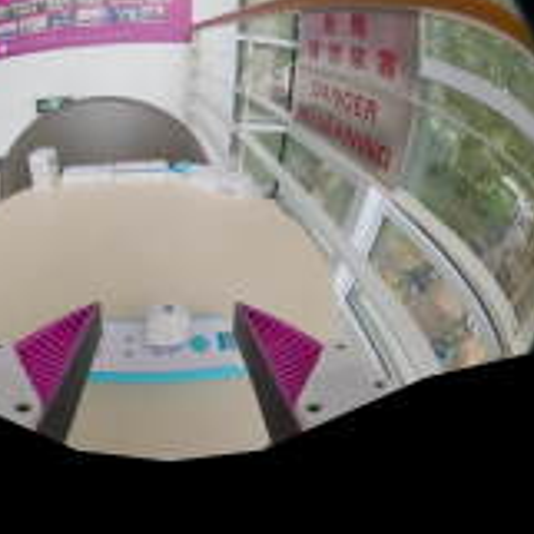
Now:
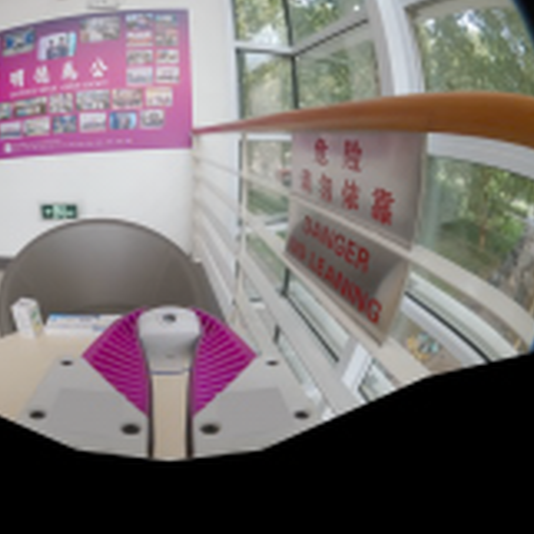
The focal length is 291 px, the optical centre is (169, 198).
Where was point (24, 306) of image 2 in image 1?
[42, 154]
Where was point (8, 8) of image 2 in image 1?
out of view
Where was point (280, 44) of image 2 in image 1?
out of view
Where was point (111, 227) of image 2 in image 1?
[114, 104]
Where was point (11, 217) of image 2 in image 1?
[5, 116]
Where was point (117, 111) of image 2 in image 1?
[116, 6]
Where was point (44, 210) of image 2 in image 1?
[39, 105]
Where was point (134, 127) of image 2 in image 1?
[133, 22]
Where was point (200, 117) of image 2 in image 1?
[200, 14]
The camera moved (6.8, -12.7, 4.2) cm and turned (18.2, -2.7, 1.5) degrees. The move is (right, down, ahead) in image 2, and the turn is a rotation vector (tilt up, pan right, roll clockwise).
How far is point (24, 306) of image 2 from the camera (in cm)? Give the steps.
Same point in image 1: (42, 154)
Lens distortion: too large to triangulate
Depth by eye ~ 50.2 cm
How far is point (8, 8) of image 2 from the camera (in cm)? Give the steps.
Same point in image 1: out of view, so can't triangulate
Depth by eye ~ 192.1 cm
